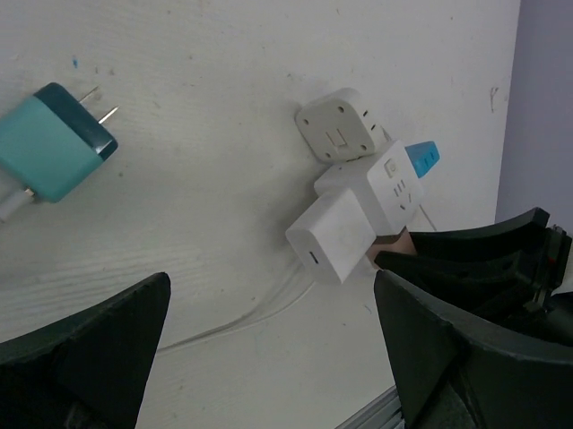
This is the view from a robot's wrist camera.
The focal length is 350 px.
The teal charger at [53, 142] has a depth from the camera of 163 millimeters.
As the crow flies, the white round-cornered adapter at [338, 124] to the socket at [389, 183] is 61 millimeters.
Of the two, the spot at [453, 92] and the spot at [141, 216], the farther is the spot at [453, 92].
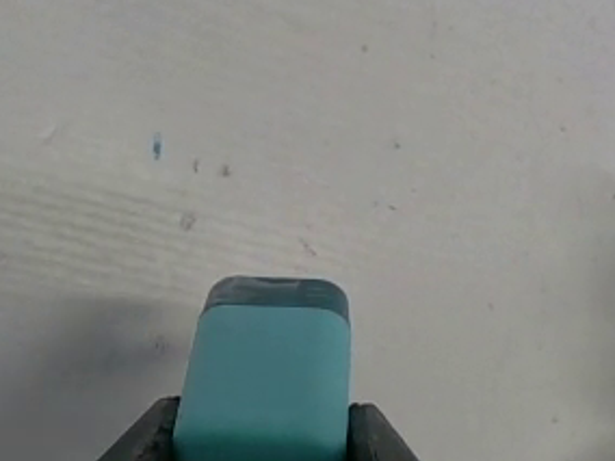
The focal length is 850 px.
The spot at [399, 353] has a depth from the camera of 235 millimeters.
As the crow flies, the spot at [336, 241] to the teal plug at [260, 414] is 108 millimeters.
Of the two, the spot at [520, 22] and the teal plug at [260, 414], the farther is the spot at [520, 22].
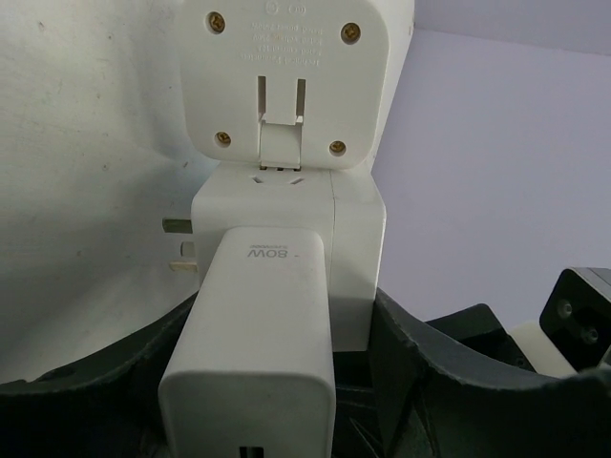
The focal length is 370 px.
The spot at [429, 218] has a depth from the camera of 728 millimeters.
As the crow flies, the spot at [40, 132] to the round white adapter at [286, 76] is 71 millimeters.
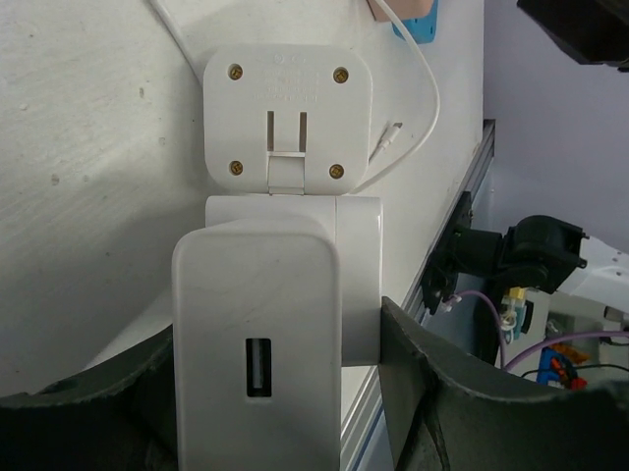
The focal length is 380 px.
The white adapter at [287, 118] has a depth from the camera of 142 millimeters.
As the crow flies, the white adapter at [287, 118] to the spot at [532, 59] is 617 millimeters.
